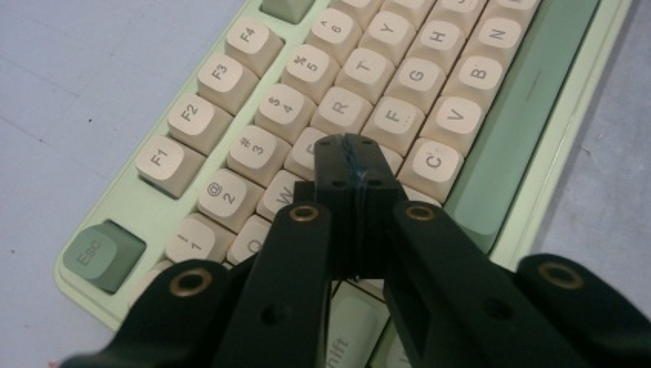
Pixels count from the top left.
distance camera the spot at pixel (x=269, y=37)
[a] 12.8 centimetres [b] 7.1 centimetres
Answer:
a
Can you measure the spot at pixel (x=269, y=37) to the spot at pixel (x=258, y=169)?
[a] 8.0 centimetres [b] 5.4 centimetres
Answer:
b
How far off is the spot at pixel (x=263, y=23) from whoever took this picture?
[a] 24.5 centimetres [b] 12.9 centimetres
Answer:
b
What's the distance to the spot at pixel (x=95, y=160) from the camera position?
[a] 16.6 centimetres [b] 7.2 centimetres [c] 11.0 centimetres
Answer:
a
